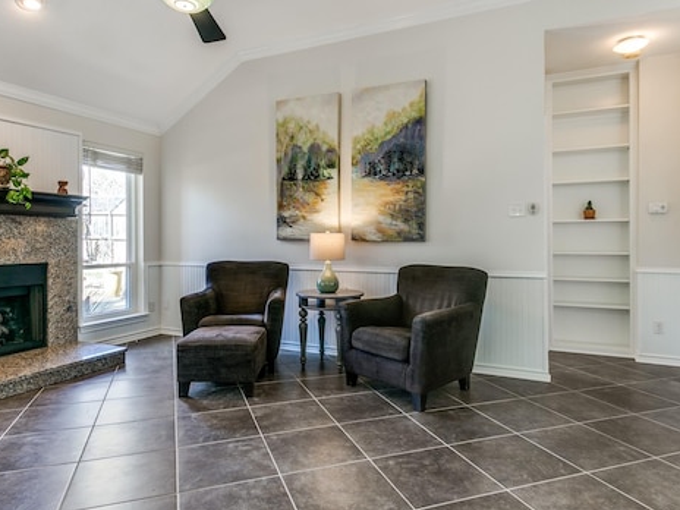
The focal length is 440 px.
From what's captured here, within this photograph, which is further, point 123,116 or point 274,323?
point 123,116

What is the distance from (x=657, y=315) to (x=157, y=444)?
4215mm

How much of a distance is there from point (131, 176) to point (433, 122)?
11.4 ft

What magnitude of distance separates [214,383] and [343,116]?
2.66 metres

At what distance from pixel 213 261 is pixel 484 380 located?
301cm

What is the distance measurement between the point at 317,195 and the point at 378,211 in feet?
2.20

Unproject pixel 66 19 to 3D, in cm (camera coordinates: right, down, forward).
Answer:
(-226, -195, 354)

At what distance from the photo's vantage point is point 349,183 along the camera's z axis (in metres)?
4.21

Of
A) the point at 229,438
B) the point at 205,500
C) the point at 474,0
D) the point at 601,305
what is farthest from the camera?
the point at 601,305

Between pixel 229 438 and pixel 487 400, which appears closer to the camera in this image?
pixel 229 438

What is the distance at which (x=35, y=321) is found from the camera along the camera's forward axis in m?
3.98

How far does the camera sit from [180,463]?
2.23 m

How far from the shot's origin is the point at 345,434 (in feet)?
8.46

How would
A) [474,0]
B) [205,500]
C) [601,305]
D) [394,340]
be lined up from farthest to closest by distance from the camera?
[601,305], [474,0], [394,340], [205,500]

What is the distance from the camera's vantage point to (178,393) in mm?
3185

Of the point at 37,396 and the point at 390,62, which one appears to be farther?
the point at 390,62

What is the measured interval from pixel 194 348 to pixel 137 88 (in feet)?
9.89

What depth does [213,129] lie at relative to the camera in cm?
490

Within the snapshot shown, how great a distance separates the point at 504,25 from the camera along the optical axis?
3.58 m

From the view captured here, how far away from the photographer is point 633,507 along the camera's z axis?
74.5 inches

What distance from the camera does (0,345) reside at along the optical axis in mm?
3752

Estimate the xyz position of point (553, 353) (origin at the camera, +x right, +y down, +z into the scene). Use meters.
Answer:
(2.10, 0.97, 4.41)

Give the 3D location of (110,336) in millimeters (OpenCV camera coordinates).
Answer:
(-2474, 870, 4720)
